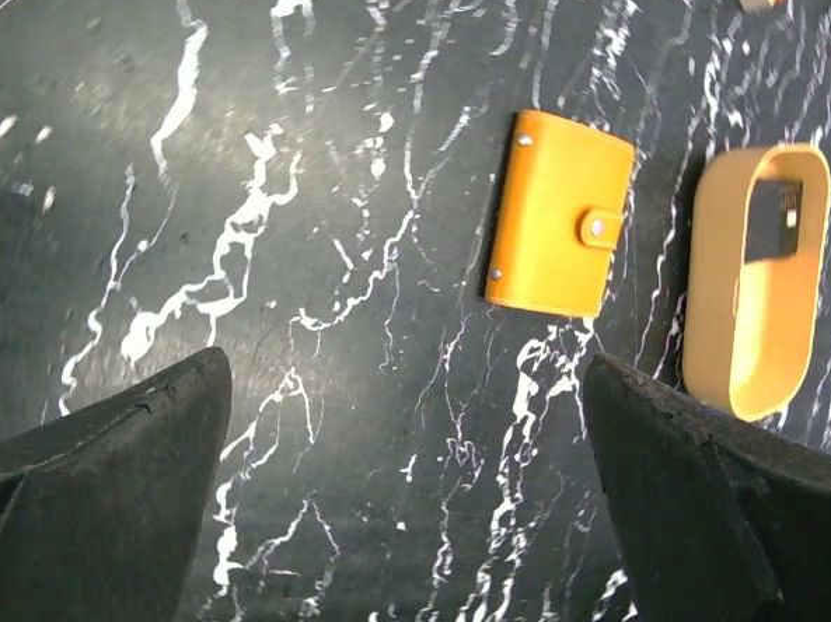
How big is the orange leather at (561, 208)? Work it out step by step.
True span ≈ 10.3 cm
Endpoints: (544, 311), (577, 123)
Span in pixels = sqrt((577 - 544)^2 + (311 - 123)^2) = 191 px
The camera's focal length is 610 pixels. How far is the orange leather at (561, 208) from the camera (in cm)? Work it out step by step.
Depth = focal length * true span / span in pixels = 610 * 10.3 / 191 = 32.9 cm
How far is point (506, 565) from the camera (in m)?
0.39
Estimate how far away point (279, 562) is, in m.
0.31
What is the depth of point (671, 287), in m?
0.42
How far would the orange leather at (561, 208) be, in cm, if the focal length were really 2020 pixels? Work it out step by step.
Depth = focal length * true span / span in pixels = 2020 * 10.3 / 191 = 108.9 cm
